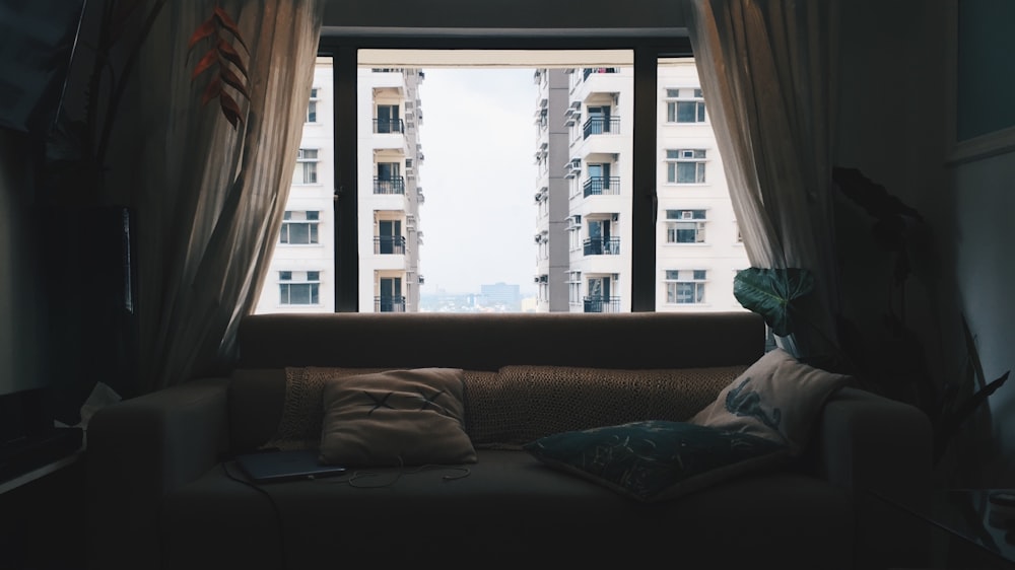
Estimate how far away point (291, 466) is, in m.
2.07
